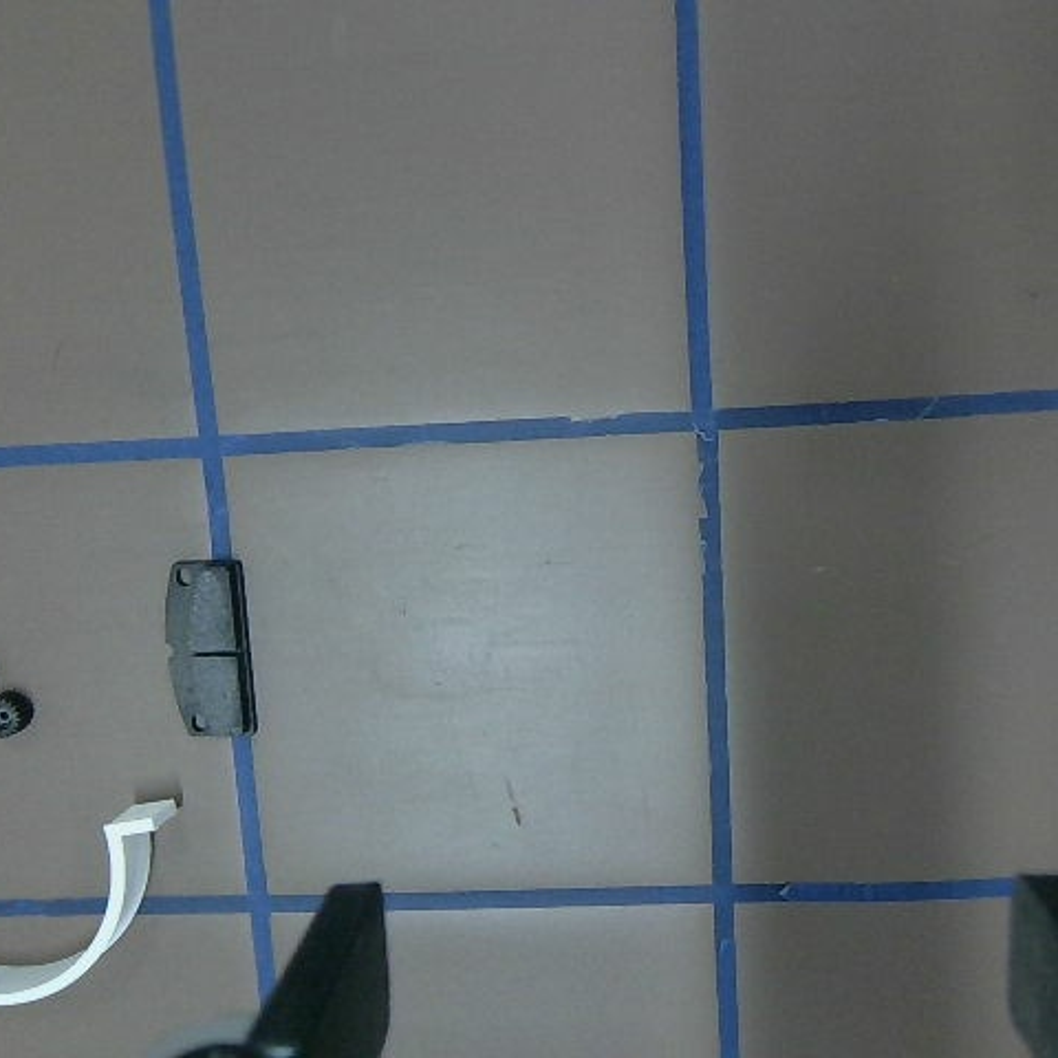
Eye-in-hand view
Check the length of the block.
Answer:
8.9 centimetres
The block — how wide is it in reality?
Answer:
4.1 centimetres
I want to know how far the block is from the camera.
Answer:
50.3 centimetres
